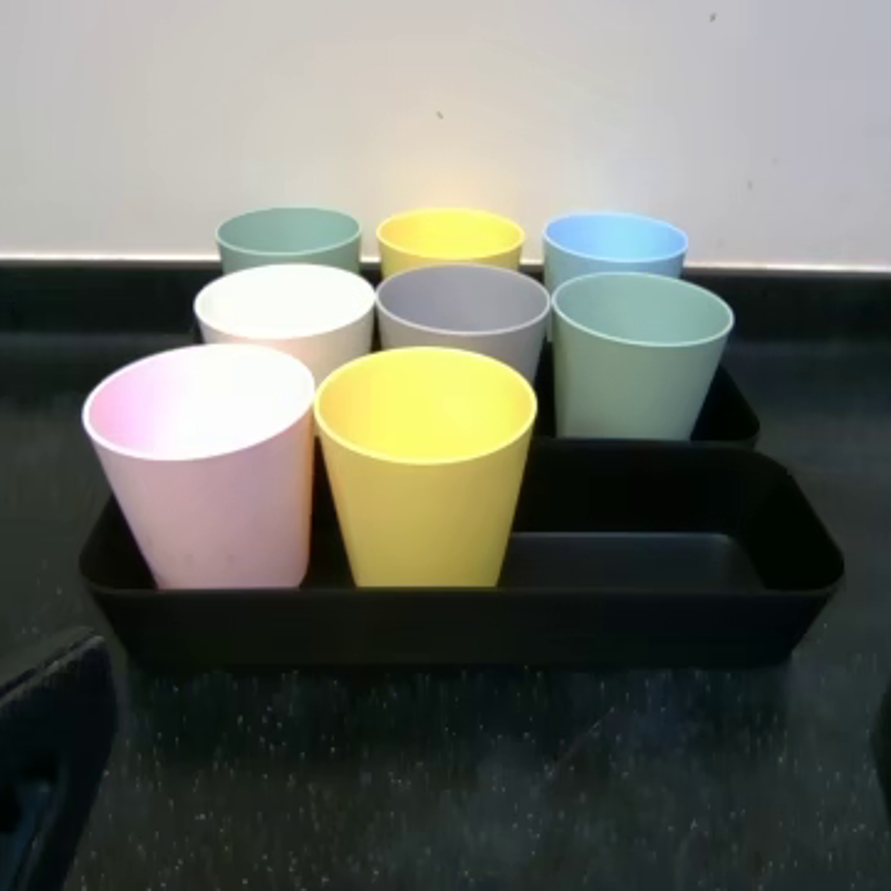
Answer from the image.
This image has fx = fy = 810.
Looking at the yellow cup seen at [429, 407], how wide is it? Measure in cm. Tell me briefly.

That'd be about 6.2 centimetres.

